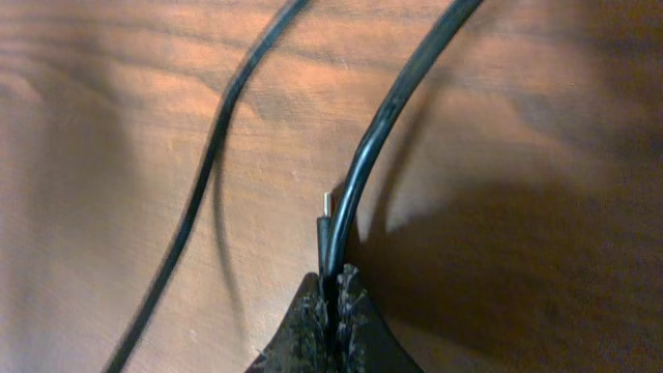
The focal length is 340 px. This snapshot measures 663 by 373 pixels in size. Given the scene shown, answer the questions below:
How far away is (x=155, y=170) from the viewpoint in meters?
0.14

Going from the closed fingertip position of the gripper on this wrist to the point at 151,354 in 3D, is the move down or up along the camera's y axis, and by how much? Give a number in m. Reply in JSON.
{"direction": "down", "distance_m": 0.035}

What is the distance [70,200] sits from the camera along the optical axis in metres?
0.17

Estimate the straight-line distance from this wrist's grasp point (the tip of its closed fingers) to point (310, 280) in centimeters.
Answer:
0.9

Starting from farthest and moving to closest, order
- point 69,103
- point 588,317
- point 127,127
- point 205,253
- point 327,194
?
point 69,103 → point 127,127 → point 205,253 → point 327,194 → point 588,317

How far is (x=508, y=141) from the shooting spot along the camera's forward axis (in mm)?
82

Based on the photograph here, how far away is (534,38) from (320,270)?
0.08m

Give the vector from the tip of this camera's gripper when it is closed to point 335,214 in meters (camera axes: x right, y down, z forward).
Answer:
(0.002, -0.026, 0.000)

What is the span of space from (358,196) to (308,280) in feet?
0.10

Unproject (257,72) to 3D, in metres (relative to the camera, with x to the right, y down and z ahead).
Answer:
(-0.025, -0.040, 0.119)

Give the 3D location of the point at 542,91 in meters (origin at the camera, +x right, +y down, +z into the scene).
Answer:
(0.051, -0.022, 0.080)

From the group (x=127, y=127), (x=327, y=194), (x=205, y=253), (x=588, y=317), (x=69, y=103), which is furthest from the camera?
(x=69, y=103)

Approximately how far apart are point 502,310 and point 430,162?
0.133 feet

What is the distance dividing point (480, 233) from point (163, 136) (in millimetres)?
126

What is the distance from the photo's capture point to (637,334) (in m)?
0.07

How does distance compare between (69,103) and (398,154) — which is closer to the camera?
(398,154)

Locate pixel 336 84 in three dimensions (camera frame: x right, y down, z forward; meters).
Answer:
(0.002, -0.031, 0.105)

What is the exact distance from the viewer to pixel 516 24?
83mm

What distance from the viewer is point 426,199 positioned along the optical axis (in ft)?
0.30

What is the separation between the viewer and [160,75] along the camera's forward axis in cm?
14.3

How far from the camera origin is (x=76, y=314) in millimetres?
163

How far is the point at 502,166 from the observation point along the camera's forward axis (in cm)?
8.3

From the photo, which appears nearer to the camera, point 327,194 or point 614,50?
point 614,50

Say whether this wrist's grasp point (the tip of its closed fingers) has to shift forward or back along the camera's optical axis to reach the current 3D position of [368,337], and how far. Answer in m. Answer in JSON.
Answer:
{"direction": "back", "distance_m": 0.030}

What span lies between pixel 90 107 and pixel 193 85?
72 millimetres

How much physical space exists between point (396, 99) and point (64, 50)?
19.1 cm

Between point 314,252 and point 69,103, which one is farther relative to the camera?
point 69,103
